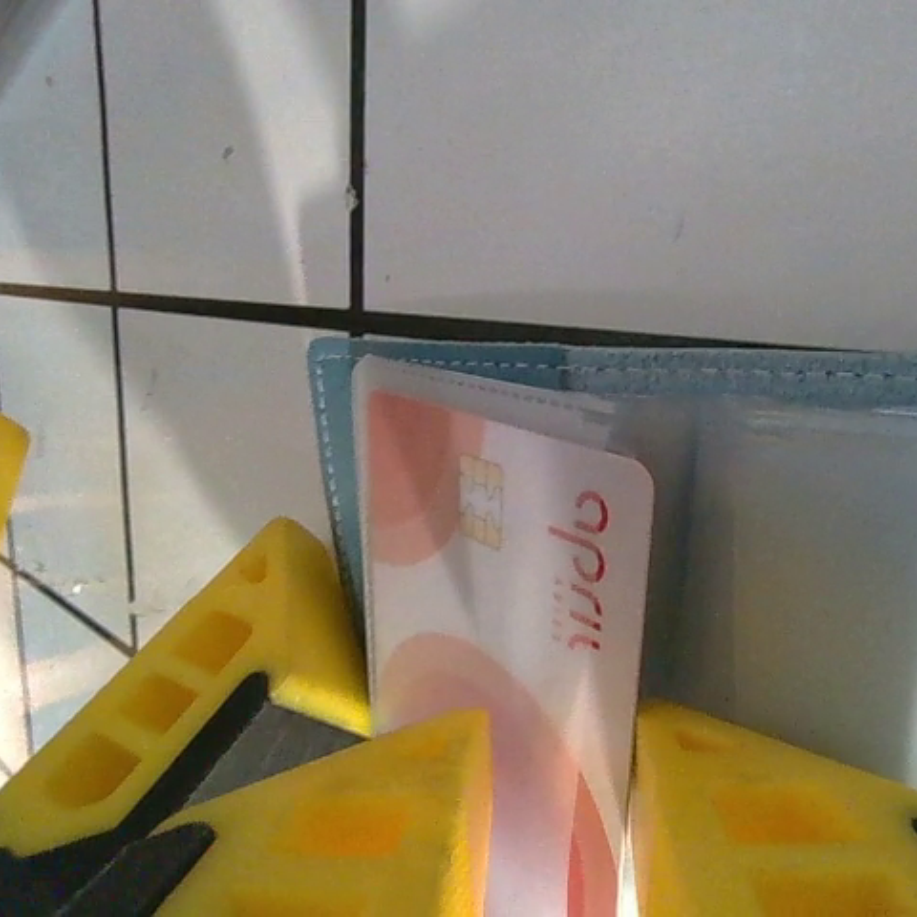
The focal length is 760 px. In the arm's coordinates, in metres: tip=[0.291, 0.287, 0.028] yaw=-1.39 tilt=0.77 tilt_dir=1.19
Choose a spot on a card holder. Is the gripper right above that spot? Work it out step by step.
Card holder: at (902, 572)
Spot straight below the gripper: (554, 744)
Error right in the image: about 0.037 m
Error up in the image: about 0.024 m
Image right, in the arm's axes = (cos(yaw), sin(yaw)) = (cos(-1.39), sin(-1.39)) = (0.180, -0.984)
Image up, in the arm's axes = (-sin(yaw), cos(yaw)) = (0.984, 0.180)
Move = error right * image right + error up * image up = 0.037 * (0.180, -0.984) + 0.024 * (0.984, 0.180) = (0.030, -0.032) m
Goal = tip + move = (0.291, 0.287) + (0.030, -0.032) = (0.321, 0.255) m
Distance to move = sqrt(0.030^2 + (-0.032)^2) = 0.044 m
Lined up (within 0.02 m)? 0.044 >= 0.02, so no
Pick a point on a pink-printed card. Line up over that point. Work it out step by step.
Pink-printed card: at (507, 533)
Spot straight below the gripper: (554, 744)
Error right in the image: about -0.004 m
Error up in the image: about 0.026 m
Image right, in the arm's axes = (cos(yaw), sin(yaw)) = (cos(-1.39), sin(-1.39)) = (0.180, -0.984)
Image up, in the arm's axes = (-sin(yaw), cos(yaw)) = (0.984, 0.180)
Move = error right * image right + error up * image up = -0.004 * (0.180, -0.984) + 0.026 * (0.984, 0.180) = (0.025, 0.009) m
Goal = tip + move = (0.291, 0.287) + (0.025, 0.009) = (0.316, 0.296) m
Distance to move = sqrt(0.025^2 + 0.009^2) = 0.027 m
Lined up to begin with (within 0.02 m)? 0.027 >= 0.02, so no
